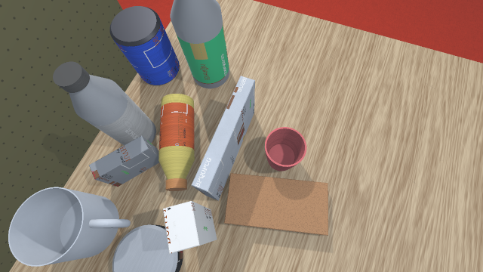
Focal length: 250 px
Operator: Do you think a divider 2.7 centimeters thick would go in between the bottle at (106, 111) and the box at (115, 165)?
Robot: no
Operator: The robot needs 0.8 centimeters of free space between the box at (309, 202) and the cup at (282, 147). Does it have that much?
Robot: yes
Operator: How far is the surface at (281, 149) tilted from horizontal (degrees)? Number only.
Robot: 0
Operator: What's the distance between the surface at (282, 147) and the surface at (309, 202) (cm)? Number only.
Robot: 9.1
